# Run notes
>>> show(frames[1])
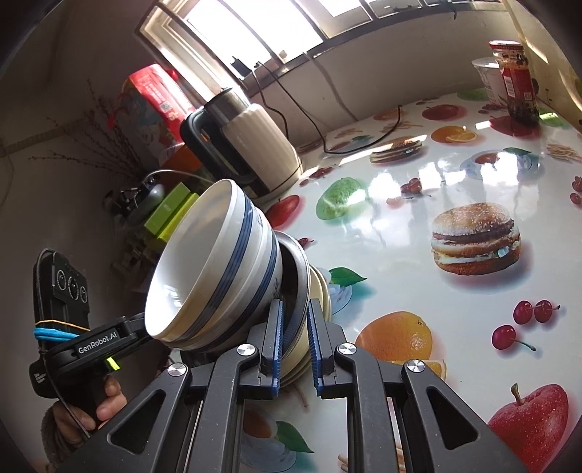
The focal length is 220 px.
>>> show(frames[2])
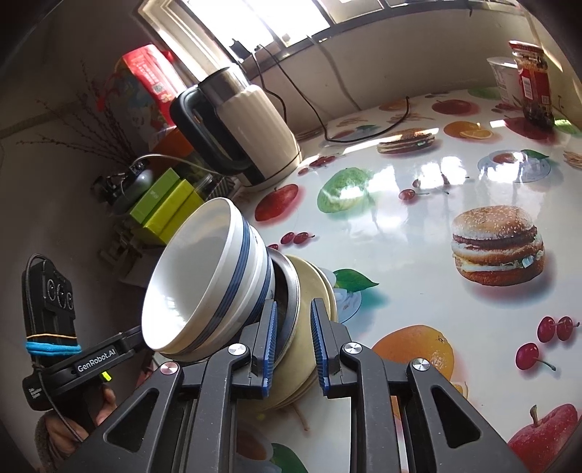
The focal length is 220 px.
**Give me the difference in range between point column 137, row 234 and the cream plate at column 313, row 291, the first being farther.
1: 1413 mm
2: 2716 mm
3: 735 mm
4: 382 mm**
4

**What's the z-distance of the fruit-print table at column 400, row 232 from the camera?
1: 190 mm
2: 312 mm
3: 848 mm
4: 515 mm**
1

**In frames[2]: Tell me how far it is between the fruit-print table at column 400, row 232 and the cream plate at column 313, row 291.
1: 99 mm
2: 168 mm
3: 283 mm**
1

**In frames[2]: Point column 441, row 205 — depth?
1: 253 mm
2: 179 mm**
2

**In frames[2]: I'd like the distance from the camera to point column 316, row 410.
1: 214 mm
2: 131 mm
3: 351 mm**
2

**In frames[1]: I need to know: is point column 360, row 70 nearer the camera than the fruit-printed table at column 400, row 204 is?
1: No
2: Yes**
1

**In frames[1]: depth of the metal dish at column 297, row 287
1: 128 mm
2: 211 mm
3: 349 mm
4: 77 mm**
1

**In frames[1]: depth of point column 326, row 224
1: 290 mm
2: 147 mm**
1

